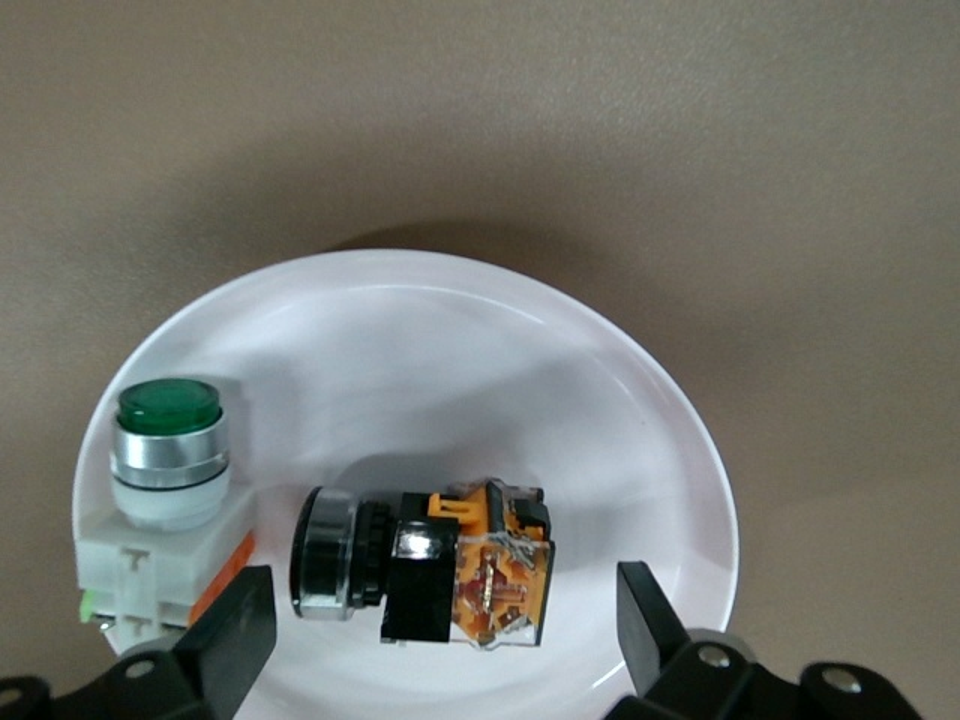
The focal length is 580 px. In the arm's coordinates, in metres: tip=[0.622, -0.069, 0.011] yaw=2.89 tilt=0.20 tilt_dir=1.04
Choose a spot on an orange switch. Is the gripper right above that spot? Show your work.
Orange switch: at (428, 578)
Going straight down, the gripper lands at: (445, 573)
Gap right in the image ≈ -0.004 m
Gap up in the image ≈ 0.006 m
Image right, in the arm's axes = (cos(yaw), sin(yaw)) = (cos(2.89), sin(2.89)) = (-0.969, 0.249)
Image up, in the arm's axes = (-sin(yaw), cos(yaw)) = (-0.249, -0.969)
Move = gap right · image right + gap up · image up = -0.004 · (-0.969, 0.249) + 0.006 · (-0.249, -0.969) = (0.002, -0.007) m
New position = tip + move = (0.622, -0.069) + (0.002, -0.007) = (0.624, -0.076) m
Length of the move = √(0.002² + (-0.007)²) = 0.007 m
Lined up (within 0.02 m)? 0.007 < 0.02, so yes
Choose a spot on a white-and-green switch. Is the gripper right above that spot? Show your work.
White-and-green switch: at (162, 495)
Going straight down, the gripper lands at: (445, 573)
Gap right in the image ≈ -0.069 m
Gap up in the image ≈ 0.032 m
Image right, in the arm's axes = (cos(yaw), sin(yaw)) = (cos(2.89), sin(2.89)) = (-0.969, 0.249)
Image up, in the arm's axes = (-sin(yaw), cos(yaw)) = (-0.249, -0.969)
Move = gap right · image right + gap up · image up = -0.069 · (-0.969, 0.249) + 0.032 · (-0.249, -0.969) = (0.059, -0.048) m
New position = tip + move = (0.622, -0.069) + (0.059, -0.048) = (0.681, -0.117) m
Length of the move = √(0.059² + (-0.048)²) = 0.076 m
Lined up (within 0.02 m)? 0.076 ≥ 0.02, so no
